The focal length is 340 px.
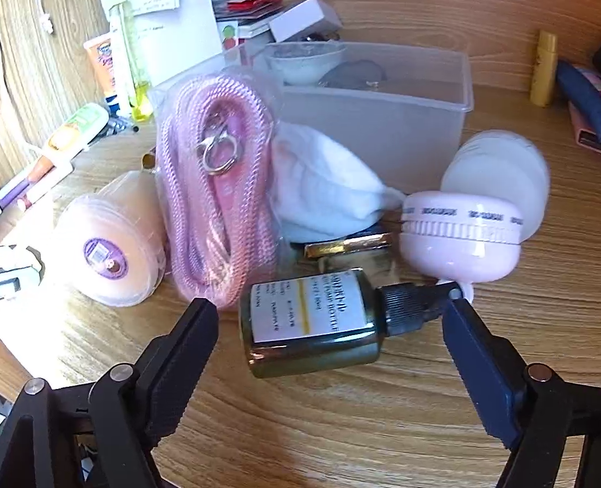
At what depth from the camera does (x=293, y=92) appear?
0.656 feet

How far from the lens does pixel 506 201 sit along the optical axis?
12.8cm

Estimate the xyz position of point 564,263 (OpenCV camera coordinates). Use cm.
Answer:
(16.1, 1.6, 16.1)

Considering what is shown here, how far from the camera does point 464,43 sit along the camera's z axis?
348 mm

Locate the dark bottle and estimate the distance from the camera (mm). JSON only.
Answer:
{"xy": [313, 329], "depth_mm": 120}

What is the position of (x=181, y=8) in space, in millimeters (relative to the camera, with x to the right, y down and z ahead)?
(-152, -280, 318)

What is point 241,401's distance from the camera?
138mm

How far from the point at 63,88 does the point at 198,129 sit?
414 millimetres

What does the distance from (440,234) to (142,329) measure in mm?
162

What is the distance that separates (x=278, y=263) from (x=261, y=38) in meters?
0.345

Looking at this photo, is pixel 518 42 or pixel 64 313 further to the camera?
pixel 518 42

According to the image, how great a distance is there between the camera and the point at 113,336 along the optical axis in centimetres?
16.8

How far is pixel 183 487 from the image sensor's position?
108 mm

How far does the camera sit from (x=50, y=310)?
18.4cm

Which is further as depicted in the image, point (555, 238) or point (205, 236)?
point (555, 238)

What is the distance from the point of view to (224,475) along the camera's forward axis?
0.369 ft

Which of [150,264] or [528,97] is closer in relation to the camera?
[150,264]

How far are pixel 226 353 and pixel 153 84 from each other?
0.416m
